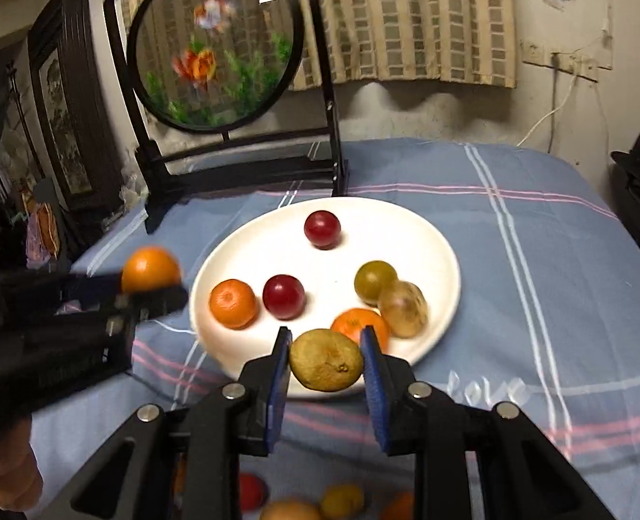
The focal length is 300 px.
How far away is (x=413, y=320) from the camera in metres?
0.21

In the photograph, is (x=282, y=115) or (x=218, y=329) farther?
(x=282, y=115)

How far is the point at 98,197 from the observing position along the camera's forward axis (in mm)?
1241

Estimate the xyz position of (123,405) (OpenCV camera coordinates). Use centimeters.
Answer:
(-19.1, 14.0, 21.3)

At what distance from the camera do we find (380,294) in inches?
8.85

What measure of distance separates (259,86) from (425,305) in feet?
1.17

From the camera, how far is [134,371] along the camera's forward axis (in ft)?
0.77

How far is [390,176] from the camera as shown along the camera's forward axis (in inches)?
17.19

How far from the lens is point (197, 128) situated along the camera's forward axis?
1.346 ft

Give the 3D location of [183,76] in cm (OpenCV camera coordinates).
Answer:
(-21.1, -28.1, 35.3)

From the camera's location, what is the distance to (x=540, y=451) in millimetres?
44

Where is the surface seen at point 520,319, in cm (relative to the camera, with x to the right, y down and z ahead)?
(17.6, 5.3, 21.3)

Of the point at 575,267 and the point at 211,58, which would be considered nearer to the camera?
the point at 575,267

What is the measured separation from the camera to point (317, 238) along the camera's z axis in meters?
0.32

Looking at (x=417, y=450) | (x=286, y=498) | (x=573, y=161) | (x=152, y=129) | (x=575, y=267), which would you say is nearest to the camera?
(x=417, y=450)

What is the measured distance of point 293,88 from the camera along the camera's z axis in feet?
2.60

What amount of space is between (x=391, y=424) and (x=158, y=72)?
522 millimetres

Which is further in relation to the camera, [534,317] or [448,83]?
[448,83]

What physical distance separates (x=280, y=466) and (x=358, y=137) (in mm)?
1050

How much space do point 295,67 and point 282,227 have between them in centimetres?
22.0

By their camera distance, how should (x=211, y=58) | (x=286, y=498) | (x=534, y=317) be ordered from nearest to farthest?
(x=286, y=498), (x=534, y=317), (x=211, y=58)

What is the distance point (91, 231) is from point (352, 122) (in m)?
1.64

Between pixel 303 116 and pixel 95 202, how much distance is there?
1234 millimetres
